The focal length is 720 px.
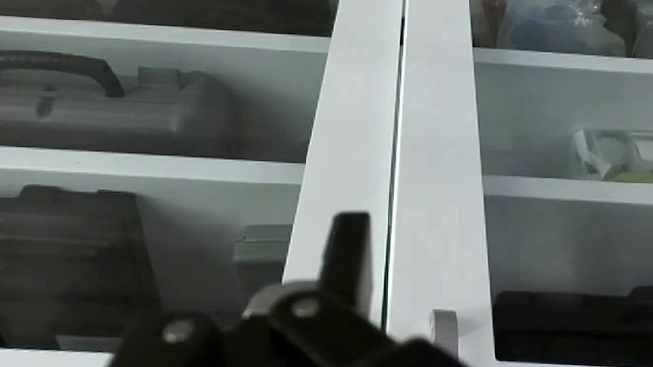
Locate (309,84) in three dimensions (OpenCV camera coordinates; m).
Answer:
(-0.017, -0.108, 0.785)

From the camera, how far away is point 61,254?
61.4 centimetres

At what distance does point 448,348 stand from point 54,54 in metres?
0.548

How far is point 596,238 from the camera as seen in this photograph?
2.000 feet

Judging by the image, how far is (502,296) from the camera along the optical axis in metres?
0.659

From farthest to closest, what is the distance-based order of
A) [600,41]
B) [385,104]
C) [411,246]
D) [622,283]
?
1. [600,41]
2. [622,283]
3. [385,104]
4. [411,246]

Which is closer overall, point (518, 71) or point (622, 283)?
point (622, 283)

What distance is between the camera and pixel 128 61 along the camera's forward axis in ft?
2.540

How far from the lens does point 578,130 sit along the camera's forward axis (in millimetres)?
798

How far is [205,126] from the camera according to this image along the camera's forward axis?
75.2 centimetres

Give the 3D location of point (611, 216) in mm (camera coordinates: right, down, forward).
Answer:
(245, 29, 591)

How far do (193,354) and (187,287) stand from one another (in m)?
0.619

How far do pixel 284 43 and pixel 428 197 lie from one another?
1.091 ft

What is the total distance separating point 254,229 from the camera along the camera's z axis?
64.4cm

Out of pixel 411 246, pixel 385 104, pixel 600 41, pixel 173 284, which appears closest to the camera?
pixel 411 246

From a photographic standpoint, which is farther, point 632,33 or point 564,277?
point 632,33

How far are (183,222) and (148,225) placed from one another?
30 mm

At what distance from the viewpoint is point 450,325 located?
0.399 metres

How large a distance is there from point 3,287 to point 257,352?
0.590 meters

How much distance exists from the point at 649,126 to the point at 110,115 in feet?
1.910

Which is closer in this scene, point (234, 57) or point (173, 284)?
point (173, 284)

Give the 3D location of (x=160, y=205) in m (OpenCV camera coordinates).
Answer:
(-0.139, 0.018, 0.641)

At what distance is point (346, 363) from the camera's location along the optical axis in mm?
98
